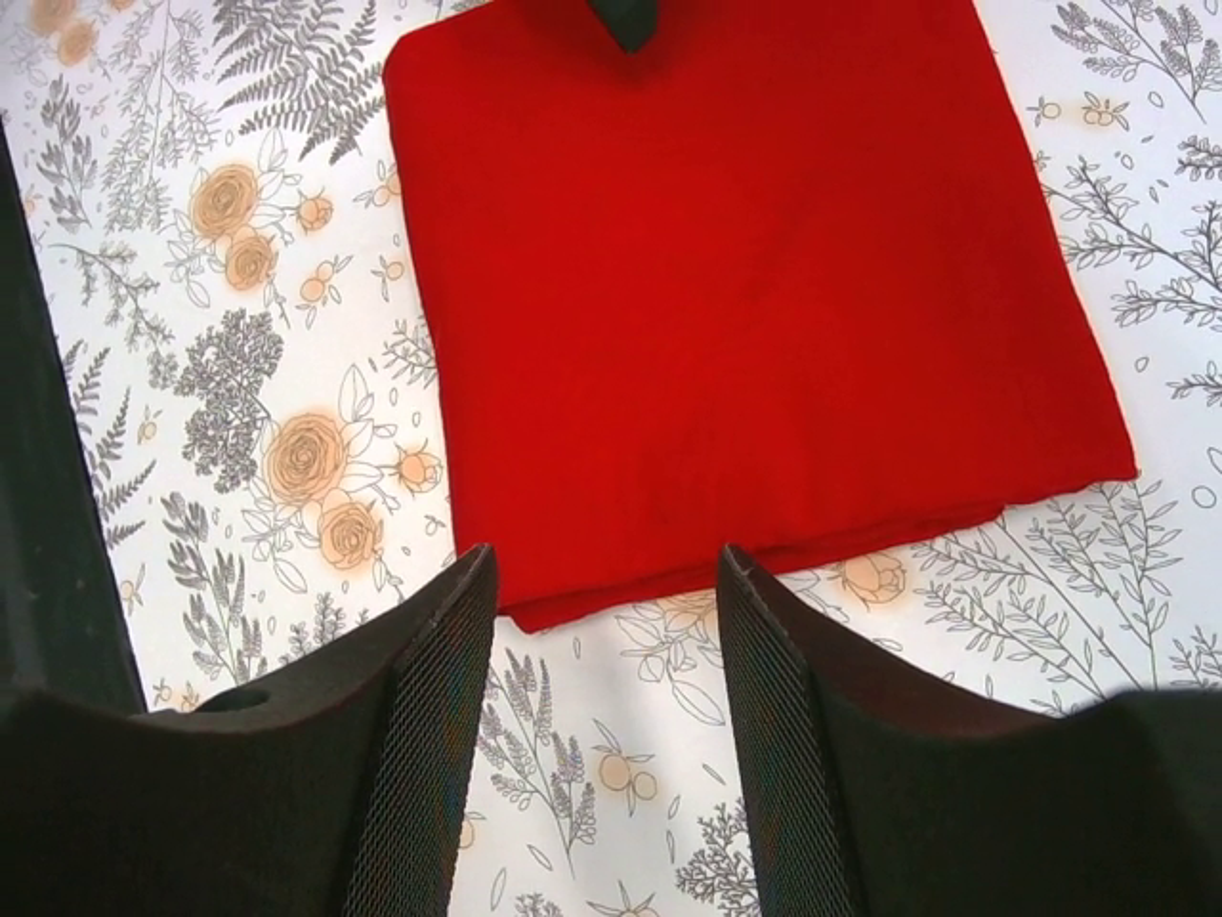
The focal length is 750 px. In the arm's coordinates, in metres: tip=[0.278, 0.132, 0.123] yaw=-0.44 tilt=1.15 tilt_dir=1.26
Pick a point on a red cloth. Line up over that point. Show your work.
Red cloth: at (749, 291)
Going straight down, the gripper lands at: (701, 605)
Error right in the image ≈ 0.023 m
Error up in the image ≈ 0.101 m
Image right, in the arm's axes = (cos(yaw), sin(yaw)) = (cos(-0.44), sin(-0.44)) = (0.905, -0.426)
Image up, in the arm's axes = (-sin(yaw), cos(yaw)) = (0.426, 0.905)
Move = error right × image right + error up × image up = 0.023 × (0.905, -0.426) + 0.101 × (0.426, 0.905) = (0.064, 0.082) m
Target = tip + move = (0.278, 0.132) + (0.064, 0.082) = (0.342, 0.214) m
Length of the move = √(0.064² + 0.082²) = 0.104 m
Lined up to begin with (within 0.02 m)? 0.104 ≥ 0.02, so no
